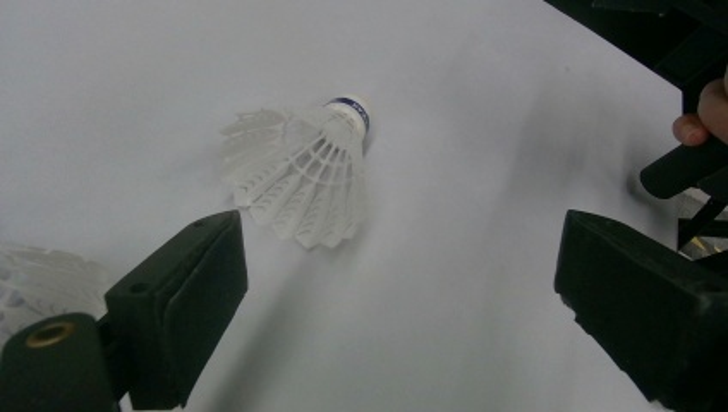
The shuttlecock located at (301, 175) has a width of 6.8 centimeters.
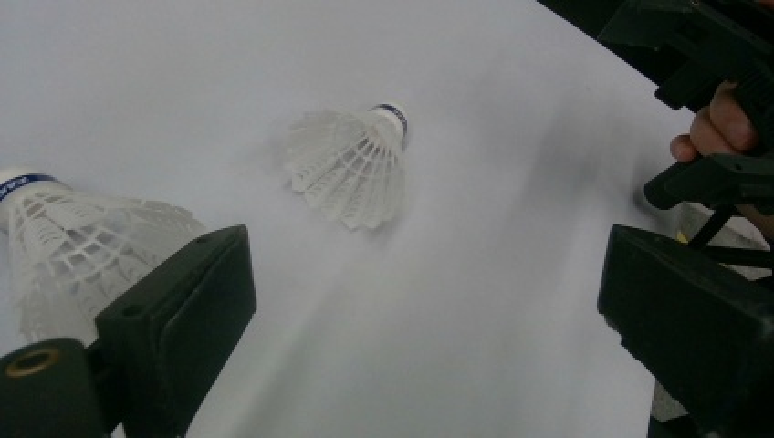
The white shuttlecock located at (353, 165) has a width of 7.0 centimeters.
